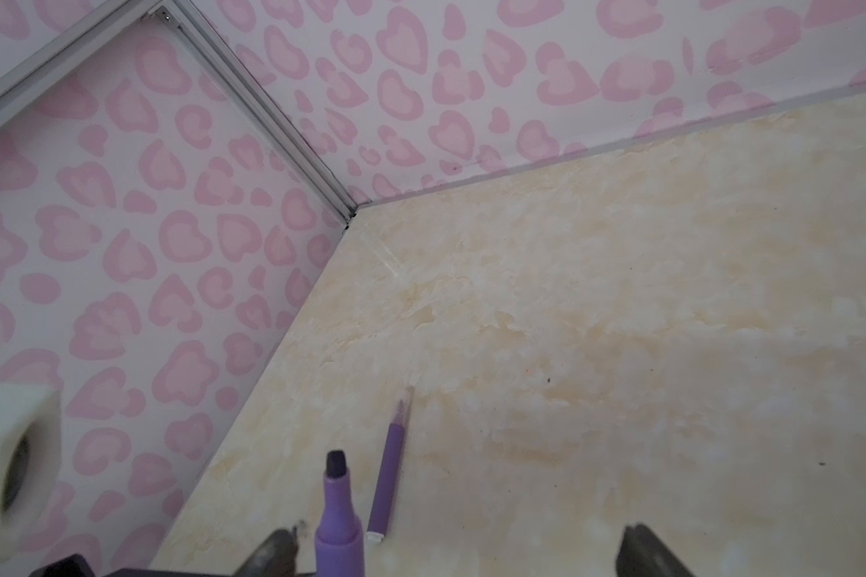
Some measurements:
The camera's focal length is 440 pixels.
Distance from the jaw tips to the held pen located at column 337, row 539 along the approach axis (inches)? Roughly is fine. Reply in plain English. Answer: Only counting the approach direction, the held pen located at column 337, row 539 is forward of the fingertip plane by 1in.
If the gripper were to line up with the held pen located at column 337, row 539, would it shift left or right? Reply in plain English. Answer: In this image, the held pen located at column 337, row 539 sits on the gripper's left.
